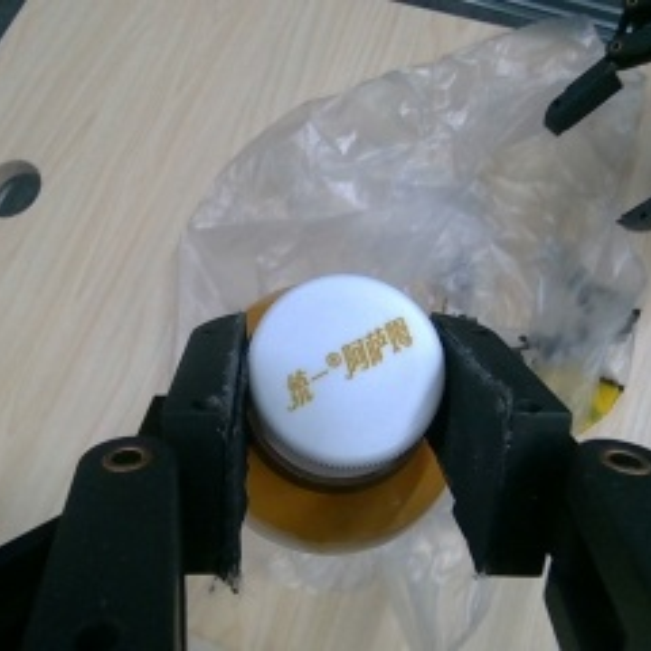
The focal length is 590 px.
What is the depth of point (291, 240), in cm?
37.8
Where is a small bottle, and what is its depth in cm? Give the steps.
Pixel: (345, 351)
Opposite edges: (253, 413), (432, 413)
Apparent size = 432 - 253 = 179 px
Real size ≈ 2.7 cm
Depth = focal length · real size / apparent size = 590 · 2.7 / 179 = 8.9 cm
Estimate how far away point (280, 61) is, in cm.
45.3
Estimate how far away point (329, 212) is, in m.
0.374
